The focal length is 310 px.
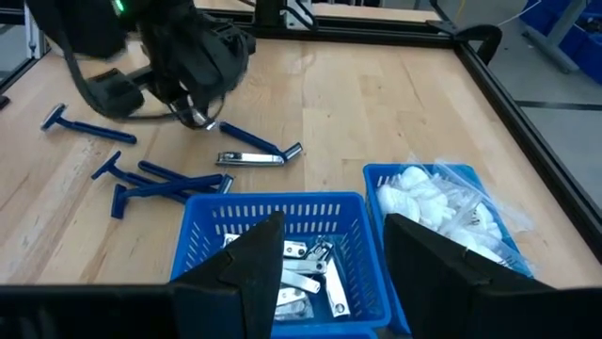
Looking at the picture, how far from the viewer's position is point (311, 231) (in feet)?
0.97

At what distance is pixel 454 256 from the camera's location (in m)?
0.07

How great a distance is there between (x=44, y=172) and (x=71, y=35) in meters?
0.21

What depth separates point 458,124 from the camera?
0.44 m

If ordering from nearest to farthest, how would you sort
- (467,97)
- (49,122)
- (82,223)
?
(82,223) < (49,122) < (467,97)

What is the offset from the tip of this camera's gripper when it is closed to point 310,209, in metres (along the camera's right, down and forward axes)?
(-0.003, 0.017, 0.169)

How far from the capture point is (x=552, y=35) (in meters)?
2.48

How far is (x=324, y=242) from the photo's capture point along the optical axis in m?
0.28

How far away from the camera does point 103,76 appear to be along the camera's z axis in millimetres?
282

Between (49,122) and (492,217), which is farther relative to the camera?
(49,122)

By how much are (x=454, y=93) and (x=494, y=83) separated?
0.07 meters

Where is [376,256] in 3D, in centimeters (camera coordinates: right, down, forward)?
(5.7, 6.5, 23.2)

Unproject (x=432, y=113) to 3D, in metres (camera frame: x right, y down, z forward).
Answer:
(0.195, -0.086, 0.454)

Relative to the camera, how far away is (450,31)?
0.58 meters

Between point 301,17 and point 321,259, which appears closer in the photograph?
point 321,259

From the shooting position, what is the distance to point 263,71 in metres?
0.50

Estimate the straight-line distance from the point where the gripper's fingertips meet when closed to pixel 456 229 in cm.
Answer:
17.8

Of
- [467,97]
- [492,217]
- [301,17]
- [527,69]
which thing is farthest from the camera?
[527,69]

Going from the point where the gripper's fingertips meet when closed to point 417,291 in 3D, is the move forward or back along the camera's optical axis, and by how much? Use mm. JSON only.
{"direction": "back", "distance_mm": 29}

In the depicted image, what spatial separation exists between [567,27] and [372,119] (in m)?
3.03

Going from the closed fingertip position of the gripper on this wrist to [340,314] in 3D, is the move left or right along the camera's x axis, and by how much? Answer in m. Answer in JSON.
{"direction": "right", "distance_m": 0.020}

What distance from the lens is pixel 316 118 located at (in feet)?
1.40

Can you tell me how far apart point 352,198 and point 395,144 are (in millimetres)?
165

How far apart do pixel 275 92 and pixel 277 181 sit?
0.567 ft

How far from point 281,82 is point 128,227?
301 millimetres

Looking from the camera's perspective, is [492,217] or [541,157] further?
[541,157]

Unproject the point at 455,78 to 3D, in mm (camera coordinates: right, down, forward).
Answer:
(266, -160, 523)
